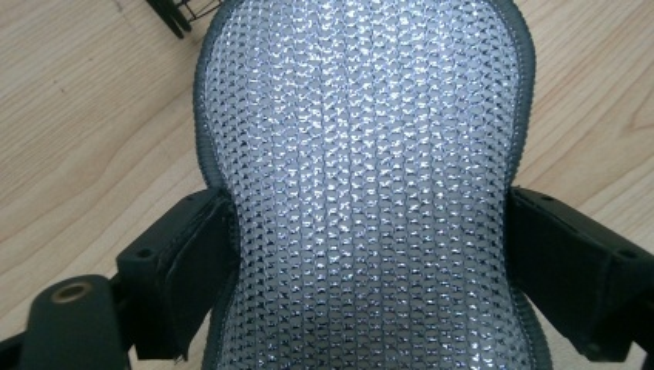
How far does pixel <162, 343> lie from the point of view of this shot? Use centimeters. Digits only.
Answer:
6.4
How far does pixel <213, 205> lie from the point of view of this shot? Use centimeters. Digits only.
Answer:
8.0
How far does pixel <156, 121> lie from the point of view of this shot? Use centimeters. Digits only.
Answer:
14.4
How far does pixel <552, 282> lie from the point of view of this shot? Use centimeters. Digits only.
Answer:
7.2
